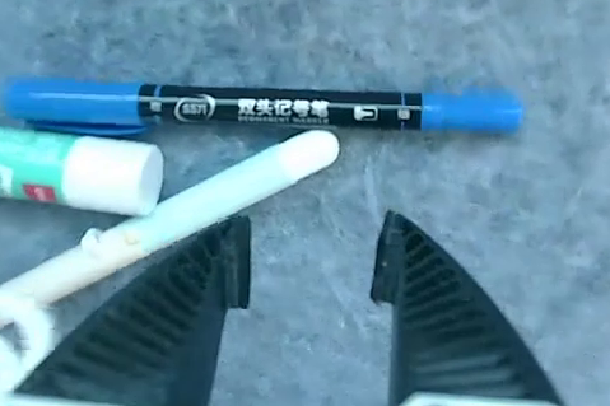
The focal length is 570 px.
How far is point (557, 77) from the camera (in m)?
0.148
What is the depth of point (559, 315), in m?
0.164
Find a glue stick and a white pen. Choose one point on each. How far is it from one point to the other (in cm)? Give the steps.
Glue stick: pixel (15, 162), depth ≈ 15.6 cm
White pen: pixel (205, 200), depth ≈ 15.8 cm
Gap across the image ≈ 5.2 cm
Depth gap = 15.8 − 15.6 = 0.2 cm
Straight-line distance = √(gap across the image² + depth gap²) = √(5.2² + 0.2²) = 5.2 cm
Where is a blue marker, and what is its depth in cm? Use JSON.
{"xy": [268, 107], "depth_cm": 15.1}
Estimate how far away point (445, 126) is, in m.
0.148
